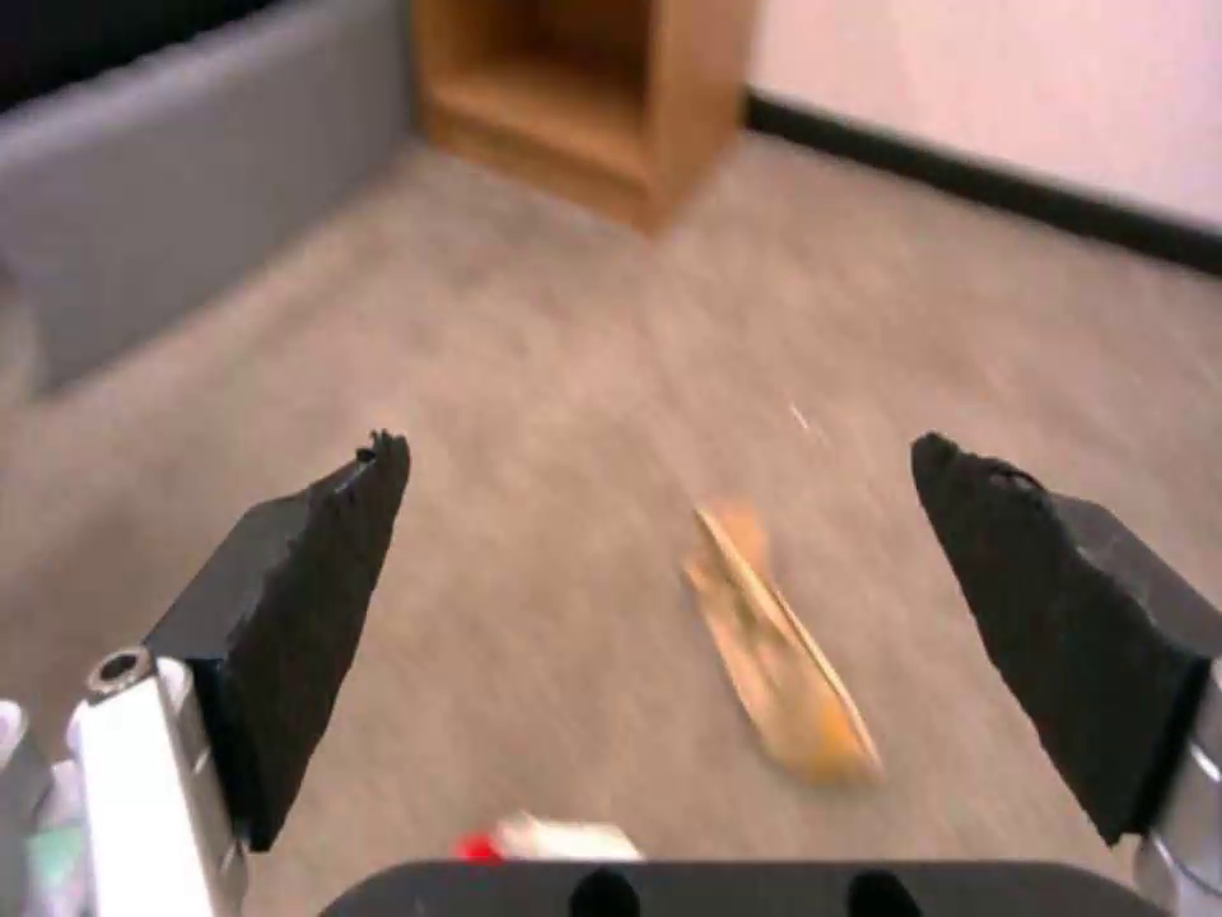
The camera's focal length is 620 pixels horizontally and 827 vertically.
(1) Estimate the camera's range to the gold-brown wrapper. Reply in plain English.
Solution: The camera is separated from the gold-brown wrapper by 0.425 m.
(2) The gold-brown wrapper: how wide? Reply in plain English.
Solution: To grasp the gold-brown wrapper, the gripper must open about 0.067 m.
